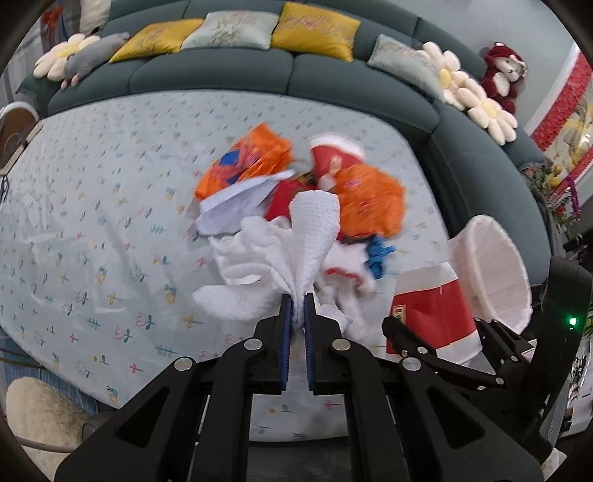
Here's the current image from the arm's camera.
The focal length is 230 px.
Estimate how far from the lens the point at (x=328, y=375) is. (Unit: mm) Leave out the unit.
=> 65
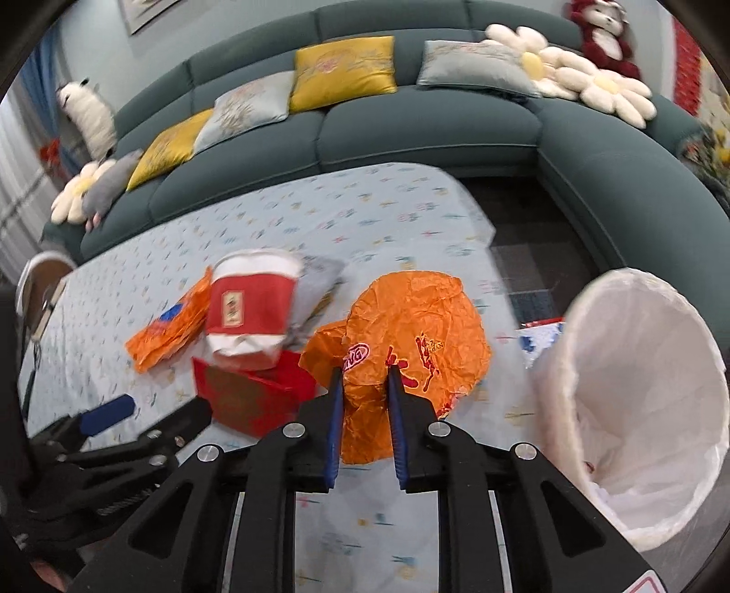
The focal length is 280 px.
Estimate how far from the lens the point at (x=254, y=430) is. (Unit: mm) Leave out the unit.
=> 179
